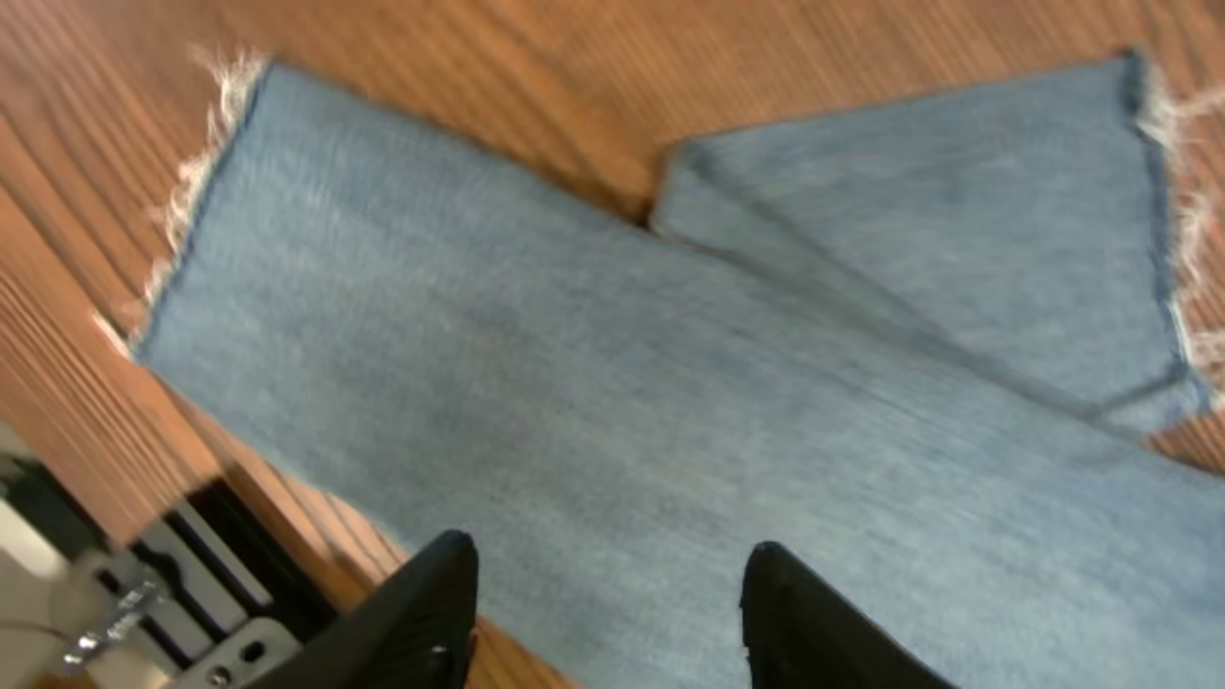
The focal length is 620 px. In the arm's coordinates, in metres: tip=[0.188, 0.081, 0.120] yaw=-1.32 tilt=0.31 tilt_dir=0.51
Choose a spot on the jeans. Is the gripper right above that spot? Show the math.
Jeans: pixel (852, 370)
Where the gripper would land: (642, 385)
Offset right in the image: about 0.072 m
Offset up in the image: about 0.007 m
Image right, in the arm's axes = (cos(yaw), sin(yaw)) = (cos(-1.32), sin(-1.32)) = (0.248, -0.969)
Image up, in the arm's axes = (-sin(yaw), cos(yaw)) = (0.969, 0.248)
Move = offset right * image right + offset up * image up = 0.072 * (0.248, -0.969) + 0.007 * (0.969, 0.248) = (0.025, -0.068) m
Goal = tip + move = (0.188, 0.081) + (0.025, -0.068) = (0.213, 0.013) m
Length of the move = sqrt(0.025^2 + (-0.068)^2) = 0.072 m
Lined up (within 0.02 m)? 0.072 >= 0.02, so no
